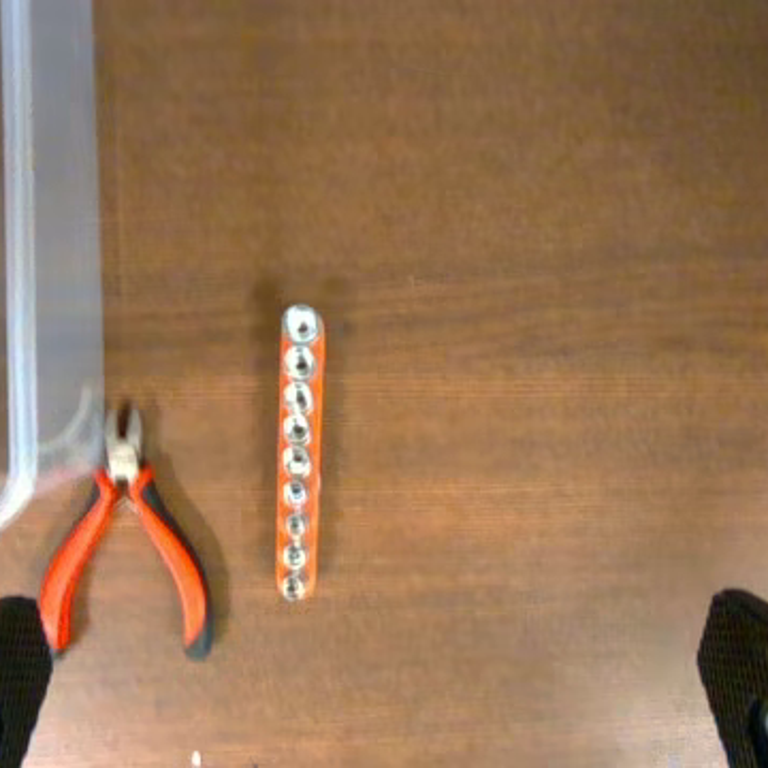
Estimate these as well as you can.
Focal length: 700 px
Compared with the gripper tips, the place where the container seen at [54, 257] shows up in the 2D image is higher.
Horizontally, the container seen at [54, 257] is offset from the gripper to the left.
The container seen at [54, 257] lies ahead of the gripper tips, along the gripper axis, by 16.1 cm.
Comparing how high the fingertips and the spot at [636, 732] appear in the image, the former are higher.
